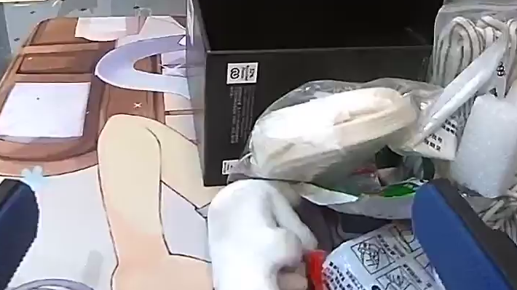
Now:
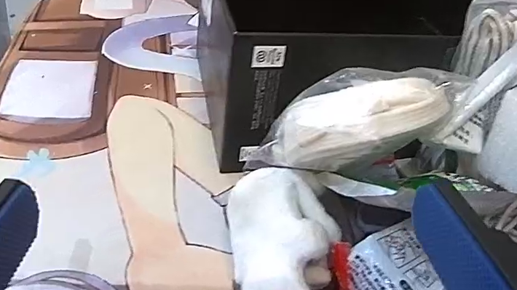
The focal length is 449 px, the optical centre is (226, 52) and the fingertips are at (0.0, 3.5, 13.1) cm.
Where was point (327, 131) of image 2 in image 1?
[293, 143]
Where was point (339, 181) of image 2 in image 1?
[313, 190]
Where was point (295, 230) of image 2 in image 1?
[268, 239]
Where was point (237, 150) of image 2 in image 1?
[219, 164]
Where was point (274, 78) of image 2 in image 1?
[250, 94]
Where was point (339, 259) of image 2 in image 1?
[315, 266]
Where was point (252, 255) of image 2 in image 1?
[228, 263]
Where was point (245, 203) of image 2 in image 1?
[222, 214]
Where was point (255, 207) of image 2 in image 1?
[232, 217]
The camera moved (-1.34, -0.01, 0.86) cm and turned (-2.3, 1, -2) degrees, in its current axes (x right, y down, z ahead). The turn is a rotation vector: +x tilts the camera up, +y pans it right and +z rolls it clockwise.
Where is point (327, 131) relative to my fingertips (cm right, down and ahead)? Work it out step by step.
Match in image 1: (293, 143)
Lens distortion: small
With the camera's turn undone = (293, 143) rotated by (2.3, -1, 2) degrees = (282, 126)
Parallax in x = 282 - 327 = -45 px
Pixels from centre = 282 - 226 = 56 px
Depth = (focal length * move right - pixels from centre * move ahead) / parallax = (449 * (-1.34) - 56 * 0.86) / (-45) = (-601.66 - 48.16) / (-45) = -649.82 / (-45) = 14.4 cm
Right of the camera = (x - centre x) * depth / focal length = (327 - 226) * 14.4 / 449 = 3.2 cm
Down from the camera = (y - centre y) * depth / focal length = (131 - 52) * 14.4 / 449 = 2.5 cm
Offset = (right, down, depth) - fingertips = (3.2, 2.5, 14.4) - (0.0, 3.5, 13.1) = (3.2, -1.0, 1.3) cm
Is that point where the fingertips would close? maybe
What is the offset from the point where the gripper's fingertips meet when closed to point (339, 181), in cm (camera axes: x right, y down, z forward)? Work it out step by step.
Match in image 1: (313, 190)
Lens distortion: small
With the camera's turn undone = (313, 190) rotated by (2.3, -1, 2) degrees = (299, 173)
Parallax in x = 299 - 339 = -40 px
Pixels from centre = 299 - 226 = 73 px
Depth = (focal length * move right - pixels from centre * move ahead) / parallax = (449 * (-1.34) - 73 * 0.86) / (-40) = (-601.66 - 62.78) / (-40) = -664.44 / (-40) = 16.6 cm
Right of the camera ≈ 4.4 cm
Down from the camera ≈ 5.0 cm
Offset = (right, down, depth) - fingertips = (4.4, 5.0, 16.6) - (0.0, 3.5, 13.1) = (4.4, 1.5, 3.5) cm
Is that point where the fingertips would close? no
